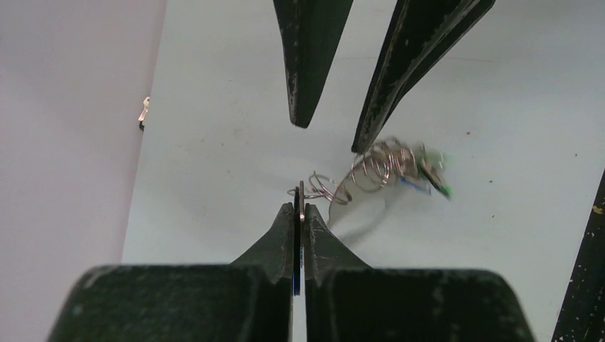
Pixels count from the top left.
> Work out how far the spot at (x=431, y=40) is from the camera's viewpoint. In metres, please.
The camera sees the spot at (x=431, y=40) at a depth of 0.085 meters.
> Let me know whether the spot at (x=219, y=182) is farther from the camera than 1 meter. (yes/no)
No
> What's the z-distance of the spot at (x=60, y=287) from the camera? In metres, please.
The spot at (x=60, y=287) lies at roughly 0.588 meters from the camera.
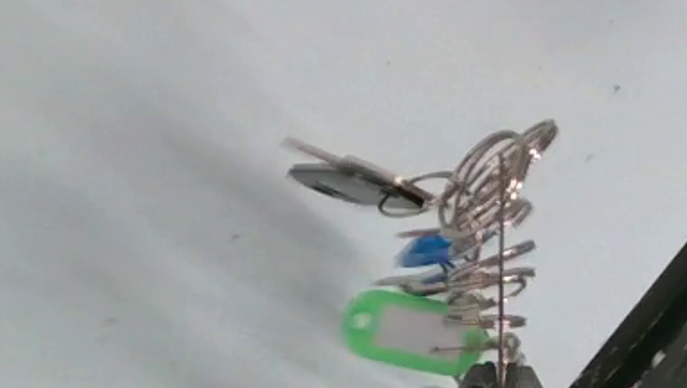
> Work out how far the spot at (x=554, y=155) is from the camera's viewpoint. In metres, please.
The camera sees the spot at (x=554, y=155) at a depth of 0.345 meters.
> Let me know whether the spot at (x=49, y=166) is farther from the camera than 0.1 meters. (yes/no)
Yes
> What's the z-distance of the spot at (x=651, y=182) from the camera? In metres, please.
The spot at (x=651, y=182) lies at roughly 0.345 meters from the camera.
